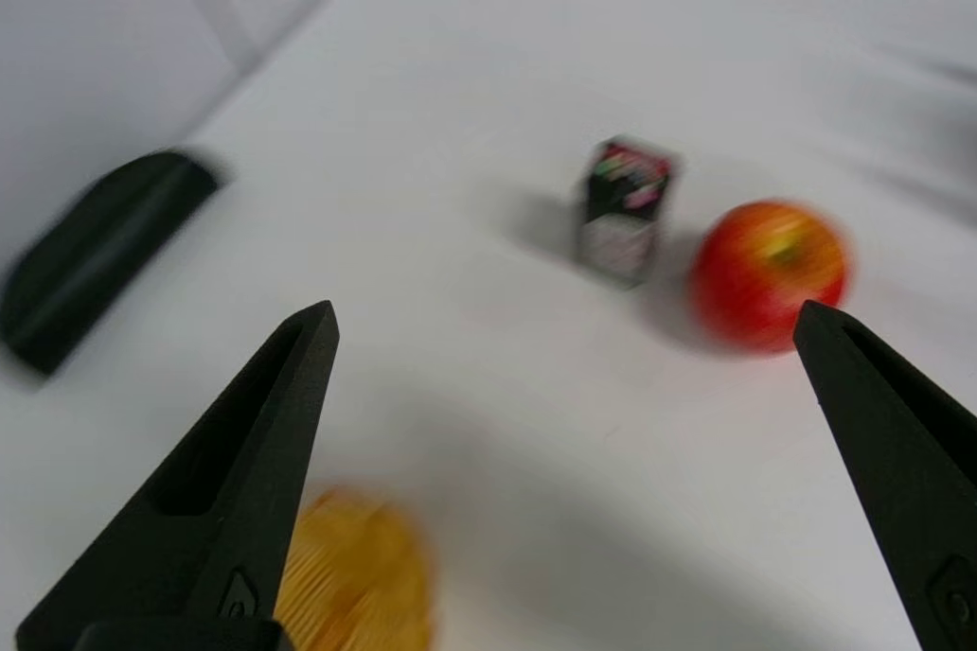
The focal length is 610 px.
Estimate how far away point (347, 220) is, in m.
0.417
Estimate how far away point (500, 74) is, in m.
0.458
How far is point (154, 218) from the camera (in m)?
0.403
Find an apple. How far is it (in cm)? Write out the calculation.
Pixel: (770, 266)
Endpoints: (741, 346), (798, 204)
Size in the image = √((798 - 741)² + (346 - 204)²) = 153 px
True size ≈ 7.8 cm
Depth = focal length · true size / size in the image = 610 · 7.8 / 153 = 31.1 cm
